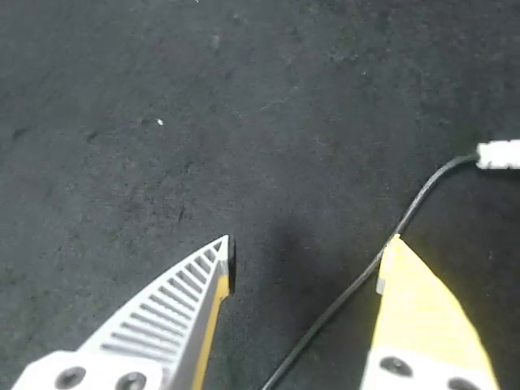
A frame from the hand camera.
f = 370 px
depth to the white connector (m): 0.143
